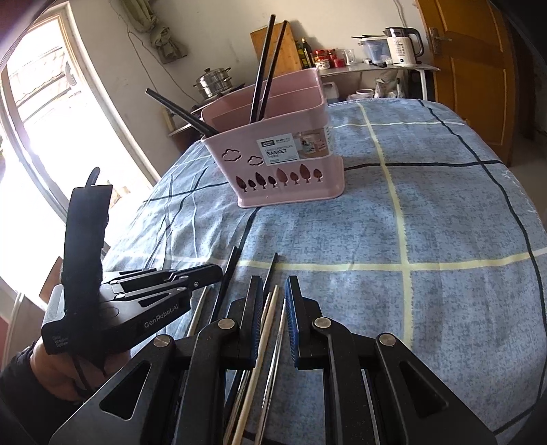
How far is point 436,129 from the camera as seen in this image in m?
0.26

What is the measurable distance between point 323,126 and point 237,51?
1.66 meters

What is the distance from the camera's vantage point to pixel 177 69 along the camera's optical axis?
1298 mm

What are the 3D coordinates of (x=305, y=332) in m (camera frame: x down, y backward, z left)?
(0.040, -0.076, -0.013)

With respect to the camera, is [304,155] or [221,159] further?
[221,159]

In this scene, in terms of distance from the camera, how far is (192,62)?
126.4 centimetres

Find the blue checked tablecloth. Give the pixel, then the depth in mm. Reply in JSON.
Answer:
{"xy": [444, 205], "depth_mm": 164}

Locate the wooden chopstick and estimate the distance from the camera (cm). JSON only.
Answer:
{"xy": [270, 315], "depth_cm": 16.7}

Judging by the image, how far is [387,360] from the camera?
0.05 metres

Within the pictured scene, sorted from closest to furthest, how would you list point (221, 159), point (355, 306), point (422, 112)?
point (355, 306), point (221, 159), point (422, 112)

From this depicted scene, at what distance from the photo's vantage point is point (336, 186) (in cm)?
23.8

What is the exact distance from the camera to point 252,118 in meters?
0.19

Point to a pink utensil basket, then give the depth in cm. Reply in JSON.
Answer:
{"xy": [280, 171], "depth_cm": 23.5}

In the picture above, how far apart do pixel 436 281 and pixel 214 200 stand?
313 millimetres

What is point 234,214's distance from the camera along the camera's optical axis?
280 mm

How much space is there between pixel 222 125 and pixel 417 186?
0.822 feet

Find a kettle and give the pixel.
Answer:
[400, 45]

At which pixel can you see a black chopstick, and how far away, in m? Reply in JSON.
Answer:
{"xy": [228, 274], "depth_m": 0.215}

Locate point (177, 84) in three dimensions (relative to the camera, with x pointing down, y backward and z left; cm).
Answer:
(-125.0, -135.1, 80.9)

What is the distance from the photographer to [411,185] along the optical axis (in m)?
0.20

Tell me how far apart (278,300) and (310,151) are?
0.15 m

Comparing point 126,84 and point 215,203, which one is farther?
point 126,84
